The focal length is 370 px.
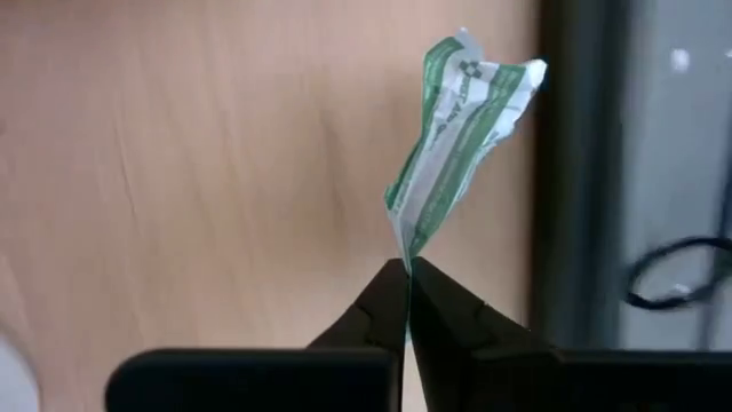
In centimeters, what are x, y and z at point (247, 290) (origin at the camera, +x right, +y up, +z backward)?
(-4.3, -3.0, -13.3)

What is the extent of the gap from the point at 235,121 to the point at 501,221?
10.2cm

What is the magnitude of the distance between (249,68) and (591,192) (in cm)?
12.9

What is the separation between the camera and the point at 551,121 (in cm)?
13.1

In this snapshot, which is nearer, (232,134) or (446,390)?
(446,390)

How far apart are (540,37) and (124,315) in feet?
0.570

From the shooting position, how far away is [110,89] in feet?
0.363

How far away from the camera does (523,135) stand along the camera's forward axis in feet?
0.448

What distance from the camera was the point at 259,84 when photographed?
0.388ft

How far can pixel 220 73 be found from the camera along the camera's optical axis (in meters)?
0.115

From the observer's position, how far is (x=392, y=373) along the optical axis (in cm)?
3.6

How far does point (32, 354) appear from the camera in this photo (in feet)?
0.395

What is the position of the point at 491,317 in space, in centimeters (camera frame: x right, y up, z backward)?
(2.3, -2.0, -6.8)

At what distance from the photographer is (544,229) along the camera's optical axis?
139 mm

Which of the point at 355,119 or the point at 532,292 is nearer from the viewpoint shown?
the point at 355,119

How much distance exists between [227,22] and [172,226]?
6.7cm

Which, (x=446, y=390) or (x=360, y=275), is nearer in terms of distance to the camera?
(x=446, y=390)
